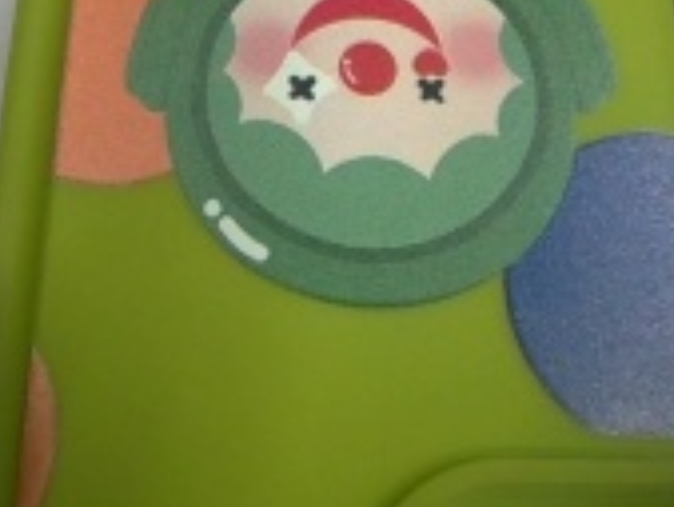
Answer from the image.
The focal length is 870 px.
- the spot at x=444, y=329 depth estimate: 7.4 cm.
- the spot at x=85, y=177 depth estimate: 7.6 cm.
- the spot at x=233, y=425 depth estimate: 7.1 cm.
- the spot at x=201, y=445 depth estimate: 7.0 cm.
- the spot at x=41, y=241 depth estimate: 7.4 cm.
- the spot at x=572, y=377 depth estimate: 7.3 cm.
